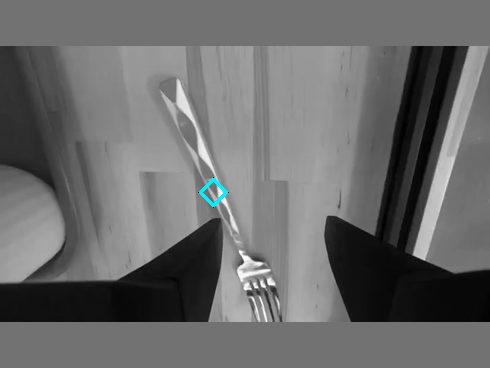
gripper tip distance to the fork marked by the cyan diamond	8.2 centimetres
